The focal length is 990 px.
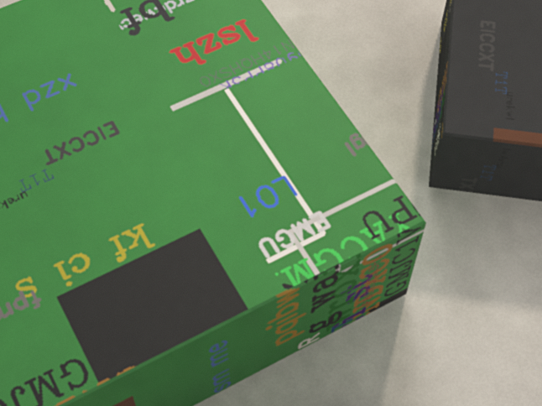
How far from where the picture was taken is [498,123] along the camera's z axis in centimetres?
37.7

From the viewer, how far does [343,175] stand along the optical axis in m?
0.344

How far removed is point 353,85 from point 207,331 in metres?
0.162

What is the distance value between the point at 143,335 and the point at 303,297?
0.180 feet

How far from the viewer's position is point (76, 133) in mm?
352

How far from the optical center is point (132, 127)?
354mm

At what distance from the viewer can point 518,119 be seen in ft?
1.241

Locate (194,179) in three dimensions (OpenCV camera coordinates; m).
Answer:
(-0.027, -0.008, 0.343)

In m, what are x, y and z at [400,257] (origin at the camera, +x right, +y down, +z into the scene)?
(0.045, 0.019, 0.349)

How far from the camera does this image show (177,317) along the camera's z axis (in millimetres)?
316

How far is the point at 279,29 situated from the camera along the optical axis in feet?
1.238

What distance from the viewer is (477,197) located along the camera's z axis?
0.406m

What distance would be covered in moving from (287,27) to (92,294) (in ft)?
0.601

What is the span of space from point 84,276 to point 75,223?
0.067 ft

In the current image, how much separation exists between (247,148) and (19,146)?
0.265 ft

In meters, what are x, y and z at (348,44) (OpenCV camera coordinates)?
(0.035, -0.071, 0.447)

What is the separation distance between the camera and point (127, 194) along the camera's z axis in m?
0.339
